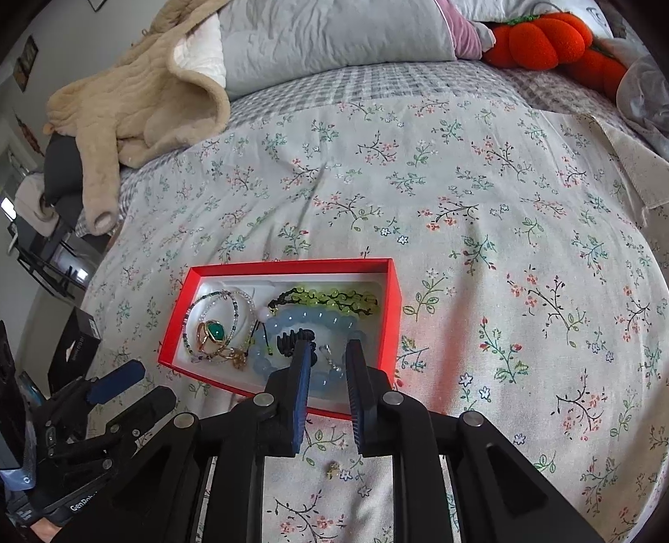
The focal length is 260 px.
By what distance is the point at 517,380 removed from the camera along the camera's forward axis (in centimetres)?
14.0

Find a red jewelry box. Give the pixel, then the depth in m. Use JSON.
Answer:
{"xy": [390, 309], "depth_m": 0.144}

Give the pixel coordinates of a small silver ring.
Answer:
(328, 356)

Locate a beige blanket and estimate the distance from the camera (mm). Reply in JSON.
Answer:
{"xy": [136, 104], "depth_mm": 615}

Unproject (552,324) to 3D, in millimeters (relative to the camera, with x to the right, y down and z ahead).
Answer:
(169, 38, 148)

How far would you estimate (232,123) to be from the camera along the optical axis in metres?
0.444

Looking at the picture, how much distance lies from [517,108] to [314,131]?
1.022ft

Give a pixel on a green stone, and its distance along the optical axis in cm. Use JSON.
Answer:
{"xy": [217, 330], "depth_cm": 18.5}

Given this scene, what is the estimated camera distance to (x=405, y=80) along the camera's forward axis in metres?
0.371

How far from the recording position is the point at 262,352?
0.168m

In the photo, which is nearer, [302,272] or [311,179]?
[302,272]

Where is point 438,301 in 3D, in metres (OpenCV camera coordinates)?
(0.080, 0.023, 0.191)

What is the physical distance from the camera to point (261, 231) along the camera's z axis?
0.291m

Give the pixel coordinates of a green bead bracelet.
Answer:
(332, 299)

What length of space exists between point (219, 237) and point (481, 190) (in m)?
0.323

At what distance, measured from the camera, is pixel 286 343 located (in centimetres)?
15.3

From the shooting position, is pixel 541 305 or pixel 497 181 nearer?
pixel 541 305

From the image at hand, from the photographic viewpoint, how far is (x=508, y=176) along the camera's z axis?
0.252 meters

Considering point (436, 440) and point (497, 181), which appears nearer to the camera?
point (436, 440)

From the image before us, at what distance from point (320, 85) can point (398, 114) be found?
0.253 m

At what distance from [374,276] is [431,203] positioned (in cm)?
12.6

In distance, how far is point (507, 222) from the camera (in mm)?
204
